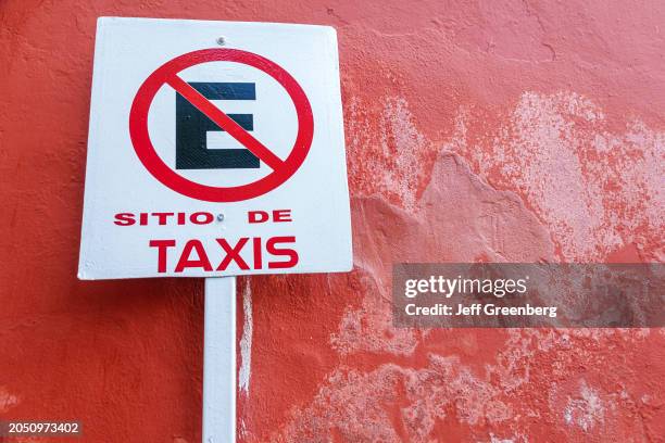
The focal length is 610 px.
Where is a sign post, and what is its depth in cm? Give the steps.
Pixel: (215, 167)
Opposite edges: (212, 24), (222, 441)
Size in pixels = sqrt((222 - 212)^2 + (441 - 24)^2) = 417 px
Real size ≈ 72.0 cm
Distance = focal length * real size / size in pixels = 610 * 72.0 / 417 = 105.3 cm
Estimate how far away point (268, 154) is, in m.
1.071
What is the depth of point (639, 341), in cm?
119.3
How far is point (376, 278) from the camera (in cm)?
115.9
